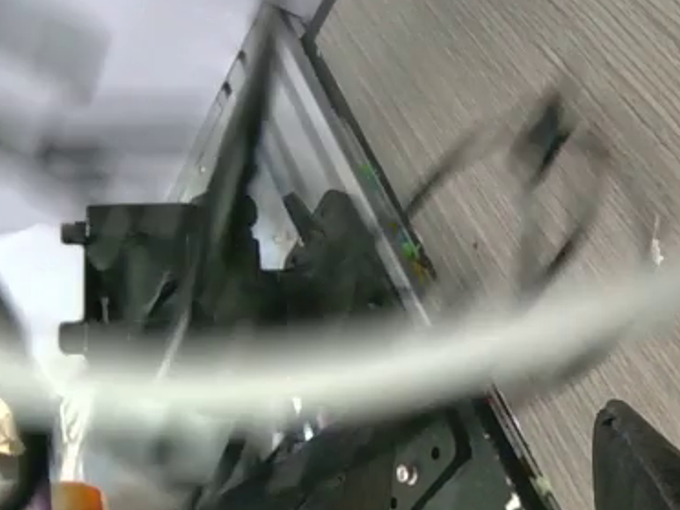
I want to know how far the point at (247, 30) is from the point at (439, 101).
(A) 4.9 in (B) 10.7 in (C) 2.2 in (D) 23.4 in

B

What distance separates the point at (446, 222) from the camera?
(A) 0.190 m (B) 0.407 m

B

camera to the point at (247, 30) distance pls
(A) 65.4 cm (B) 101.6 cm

A

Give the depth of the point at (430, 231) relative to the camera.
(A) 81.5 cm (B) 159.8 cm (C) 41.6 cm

C

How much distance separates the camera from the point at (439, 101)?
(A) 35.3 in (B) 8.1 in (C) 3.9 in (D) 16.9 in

D

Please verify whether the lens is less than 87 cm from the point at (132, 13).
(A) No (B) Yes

B

